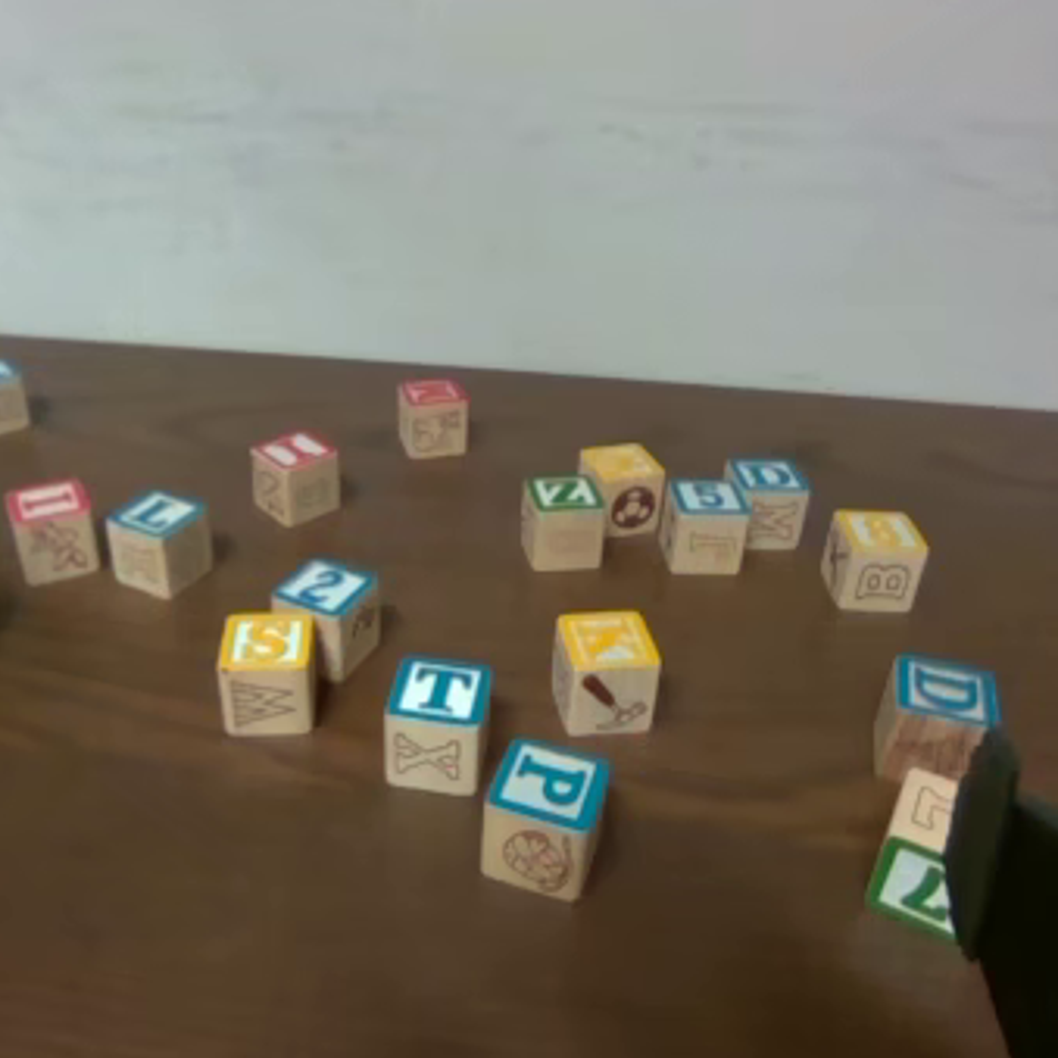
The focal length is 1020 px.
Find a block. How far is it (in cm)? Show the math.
Position in the image: (547, 794)
Endpoints: (525, 886), (559, 750)
Apparent size = √((559 − 525)² + (886 − 750)²) = 140 px
Actual size ≈ 4.0 cm
Depth = focal length × actual size ÷ apparent size = 1020 × 4.0 ÷ 140 = 29.1 cm
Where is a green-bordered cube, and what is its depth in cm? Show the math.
Position in the image: (560, 497)
Endpoints: (563, 475), (563, 569)
Apparent size = 569 − 475 = 94 px
Actual size ≈ 4.0 cm
Depth = focal length × actual size ÷ apparent size = 1020 × 4.0 ÷ 94 = 43.4 cm
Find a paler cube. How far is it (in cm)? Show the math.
Position in the image: (332, 591)
Endpoints: (302, 565), (371, 651)
Apparent size = √((371 − 302)² + (651 − 565)²) = 110 px
Actual size ≈ 4.1 cm
Depth = focal length × actual size ÷ apparent size = 1020 × 4.1 ÷ 110 = 38.0 cm
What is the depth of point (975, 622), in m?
0.412
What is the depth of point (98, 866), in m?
0.297
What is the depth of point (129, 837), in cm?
30.7
